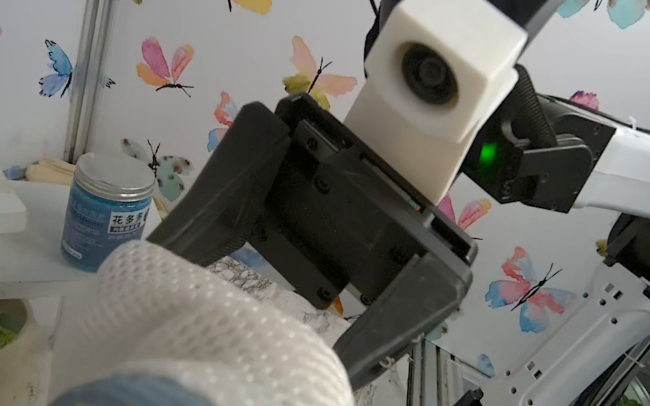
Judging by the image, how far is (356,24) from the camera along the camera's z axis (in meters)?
0.659

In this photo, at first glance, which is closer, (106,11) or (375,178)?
(375,178)

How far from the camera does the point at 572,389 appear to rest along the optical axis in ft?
1.366

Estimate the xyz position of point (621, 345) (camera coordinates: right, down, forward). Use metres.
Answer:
(0.272, 0.122, 0.398)

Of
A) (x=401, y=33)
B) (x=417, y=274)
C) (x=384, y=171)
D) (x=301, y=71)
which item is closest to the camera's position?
(x=401, y=33)

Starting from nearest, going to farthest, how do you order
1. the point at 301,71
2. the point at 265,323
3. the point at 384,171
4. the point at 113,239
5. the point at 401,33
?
the point at 265,323, the point at 401,33, the point at 384,171, the point at 113,239, the point at 301,71

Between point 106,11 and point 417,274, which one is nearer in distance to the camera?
point 417,274

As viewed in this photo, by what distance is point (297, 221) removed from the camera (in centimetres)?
18.3

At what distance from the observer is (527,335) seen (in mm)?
762

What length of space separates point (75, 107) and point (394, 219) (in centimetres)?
80.2

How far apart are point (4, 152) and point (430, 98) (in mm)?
794

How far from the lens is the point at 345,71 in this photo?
0.682m

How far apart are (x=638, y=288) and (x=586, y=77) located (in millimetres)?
332

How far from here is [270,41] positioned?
69.6cm

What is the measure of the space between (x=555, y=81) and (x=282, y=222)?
1.914 ft

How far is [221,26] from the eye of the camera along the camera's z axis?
2.317 ft

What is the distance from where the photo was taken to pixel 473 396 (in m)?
0.459

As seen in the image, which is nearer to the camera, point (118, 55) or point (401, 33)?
point (401, 33)

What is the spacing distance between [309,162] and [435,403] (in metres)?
0.609

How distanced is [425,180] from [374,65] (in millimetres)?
64

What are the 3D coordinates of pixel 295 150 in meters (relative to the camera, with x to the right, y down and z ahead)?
(-0.012, -0.020, 0.177)

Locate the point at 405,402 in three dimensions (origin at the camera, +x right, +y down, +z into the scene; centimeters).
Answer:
(12.1, 28.1, 65.5)

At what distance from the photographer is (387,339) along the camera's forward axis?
5.61 inches
